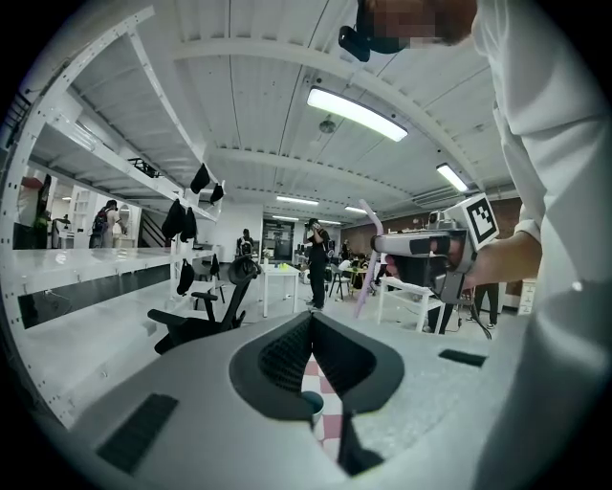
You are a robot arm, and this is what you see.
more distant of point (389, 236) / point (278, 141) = point (278, 141)
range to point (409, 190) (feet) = 11
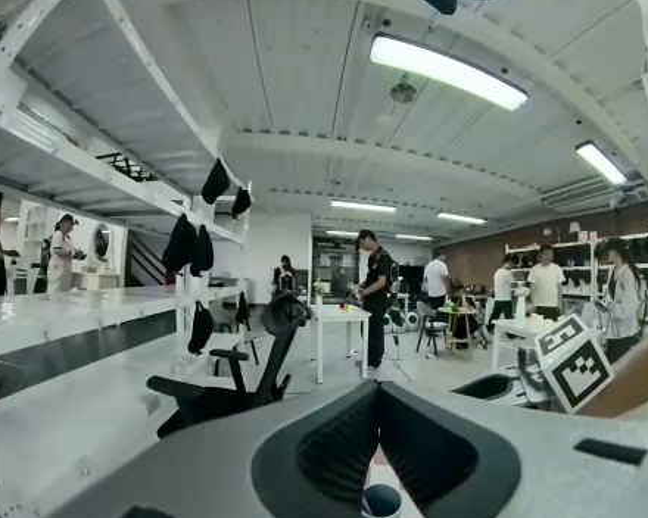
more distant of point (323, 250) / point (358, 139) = point (323, 250)
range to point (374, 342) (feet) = 8
